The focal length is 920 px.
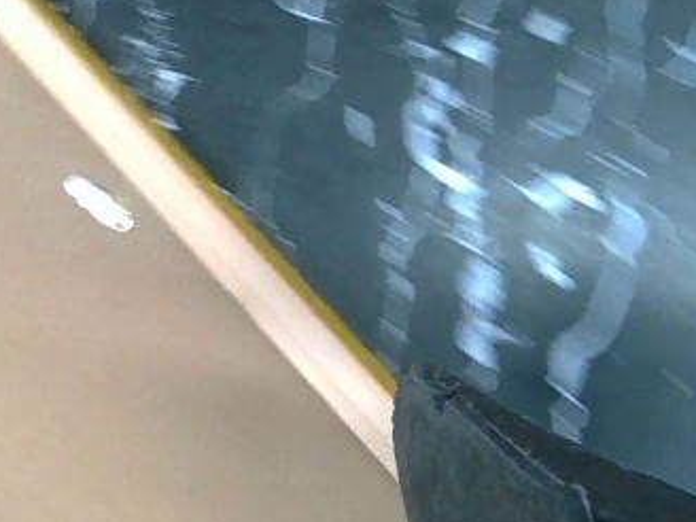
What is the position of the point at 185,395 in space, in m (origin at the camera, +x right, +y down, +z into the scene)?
(-0.052, 0.043, 0.291)

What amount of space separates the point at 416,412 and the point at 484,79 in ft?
0.537

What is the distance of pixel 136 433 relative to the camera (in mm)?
294

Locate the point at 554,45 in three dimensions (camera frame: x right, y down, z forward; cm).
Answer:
(5.7, -6.1, 27.8)

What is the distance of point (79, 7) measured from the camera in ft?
1.025

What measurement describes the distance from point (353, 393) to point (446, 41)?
10.8 cm

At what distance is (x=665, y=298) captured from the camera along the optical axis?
0.884ft

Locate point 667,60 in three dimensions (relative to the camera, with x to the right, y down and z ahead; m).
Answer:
(0.085, -0.055, 0.271)

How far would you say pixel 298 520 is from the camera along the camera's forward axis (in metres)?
0.287

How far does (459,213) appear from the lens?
11.10 inches

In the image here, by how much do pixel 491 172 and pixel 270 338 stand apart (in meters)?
0.081

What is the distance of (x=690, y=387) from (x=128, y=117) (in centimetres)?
18.3

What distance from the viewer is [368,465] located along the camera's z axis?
0.281m

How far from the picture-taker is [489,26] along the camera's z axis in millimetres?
282

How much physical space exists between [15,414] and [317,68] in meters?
0.154

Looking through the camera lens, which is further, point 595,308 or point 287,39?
point 287,39

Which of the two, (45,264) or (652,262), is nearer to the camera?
(652,262)

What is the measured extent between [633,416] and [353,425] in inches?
3.00

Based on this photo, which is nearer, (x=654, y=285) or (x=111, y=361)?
(x=654, y=285)

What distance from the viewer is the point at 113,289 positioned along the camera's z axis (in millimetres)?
297

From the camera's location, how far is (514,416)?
0.393 ft
